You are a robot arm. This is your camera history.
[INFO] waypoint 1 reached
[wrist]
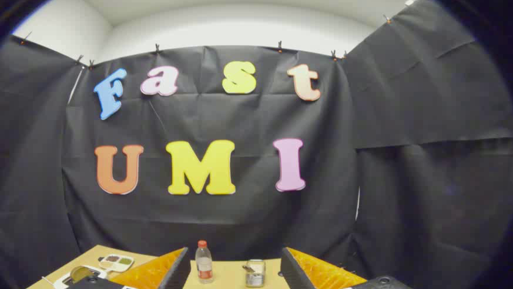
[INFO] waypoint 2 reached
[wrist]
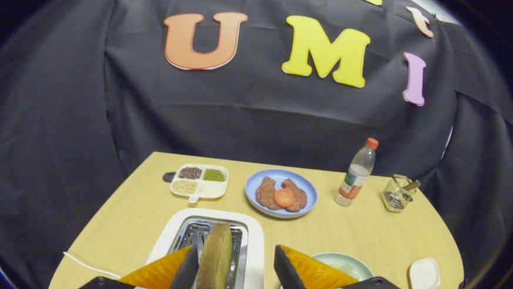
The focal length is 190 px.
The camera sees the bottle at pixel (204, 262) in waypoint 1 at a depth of 53.1 cm.
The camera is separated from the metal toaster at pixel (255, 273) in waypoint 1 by 53.2 cm.
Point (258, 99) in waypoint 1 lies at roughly 101.2 cm from the camera.
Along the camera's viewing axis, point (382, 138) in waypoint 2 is 76.3 cm out.
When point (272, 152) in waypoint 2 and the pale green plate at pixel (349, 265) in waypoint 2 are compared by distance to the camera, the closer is the pale green plate at pixel (349, 265) in waypoint 2.
